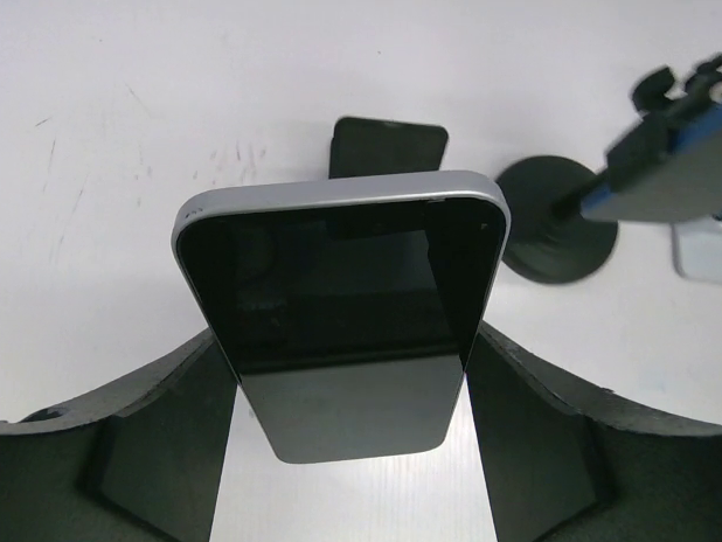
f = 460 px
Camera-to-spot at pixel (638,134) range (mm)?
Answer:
From the viewpoint of this photo, the spot at pixel (638,134) is 201 millimeters away.
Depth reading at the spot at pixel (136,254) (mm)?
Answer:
The photo places the spot at pixel (136,254) at a depth of 350 millimeters.
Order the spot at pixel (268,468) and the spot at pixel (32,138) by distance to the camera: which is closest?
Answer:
In this photo, of the spot at pixel (268,468) and the spot at pixel (32,138), the one closer to the camera is the spot at pixel (268,468).
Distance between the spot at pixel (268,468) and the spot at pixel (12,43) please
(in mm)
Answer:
The Euclidean distance from the spot at pixel (268,468) to the spot at pixel (12,43) measures 412 millimeters.
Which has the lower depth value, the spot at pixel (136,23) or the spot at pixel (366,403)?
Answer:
Checking the spot at pixel (136,23) against the spot at pixel (366,403), the one with less depth is the spot at pixel (366,403).
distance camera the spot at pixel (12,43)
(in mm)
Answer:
From the viewpoint of this photo, the spot at pixel (12,43) is 388 millimeters away.
